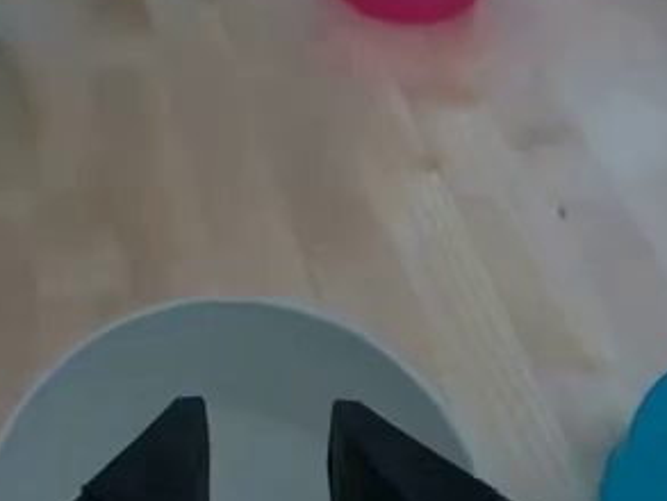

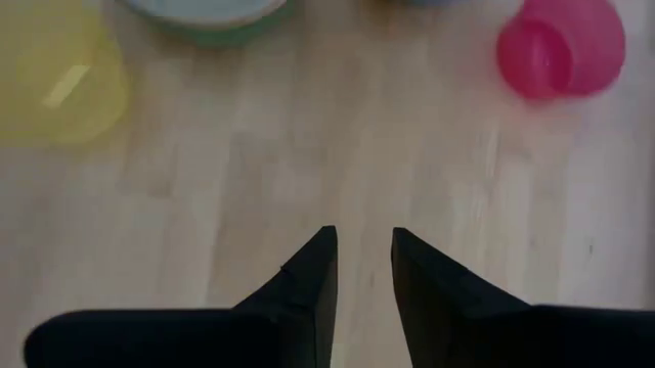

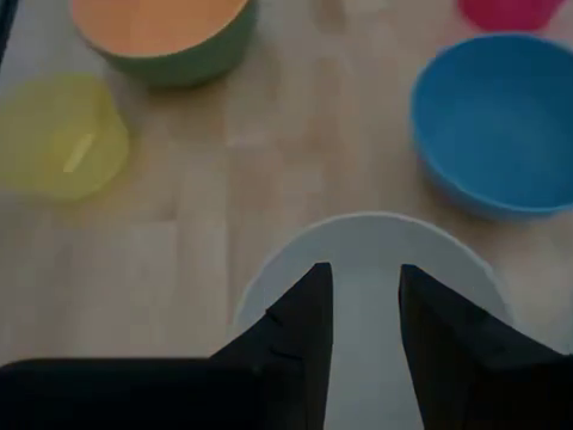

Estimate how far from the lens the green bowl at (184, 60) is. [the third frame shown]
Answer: ~342 millimeters
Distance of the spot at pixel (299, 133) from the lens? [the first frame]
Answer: ~421 millimeters
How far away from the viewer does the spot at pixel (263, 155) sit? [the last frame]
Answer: ~359 millimeters
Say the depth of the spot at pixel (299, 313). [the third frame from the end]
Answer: ~280 millimeters
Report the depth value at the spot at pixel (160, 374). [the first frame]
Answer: ~283 millimeters
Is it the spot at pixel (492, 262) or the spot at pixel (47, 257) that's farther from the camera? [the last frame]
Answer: The spot at pixel (47, 257)
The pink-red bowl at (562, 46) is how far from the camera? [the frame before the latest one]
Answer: ~355 millimeters
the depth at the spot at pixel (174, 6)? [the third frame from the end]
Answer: ~468 millimeters
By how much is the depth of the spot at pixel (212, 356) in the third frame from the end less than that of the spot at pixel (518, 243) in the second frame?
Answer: 50 millimeters
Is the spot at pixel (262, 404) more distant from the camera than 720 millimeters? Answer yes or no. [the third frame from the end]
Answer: No
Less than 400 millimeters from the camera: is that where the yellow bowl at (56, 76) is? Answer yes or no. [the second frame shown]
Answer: Yes
